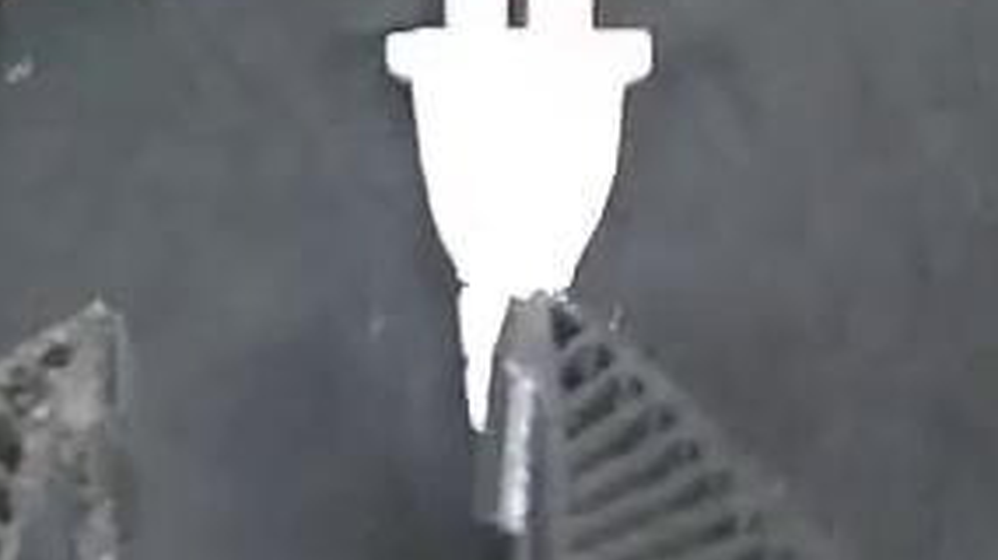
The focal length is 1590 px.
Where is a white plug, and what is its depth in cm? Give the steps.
Location: (516, 106)
Opposite edges: (421, 156), (622, 109)
Size in pixels = √((622 − 421)² + (156 − 109)²) = 206 px
Physical size ≈ 2.0 cm
Distance = focal length × physical size ÷ size in pixels = 1590 × 2.0 ÷ 206 = 15.4 cm
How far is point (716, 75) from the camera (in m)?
0.16
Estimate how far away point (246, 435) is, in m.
0.15
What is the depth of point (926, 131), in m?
0.16
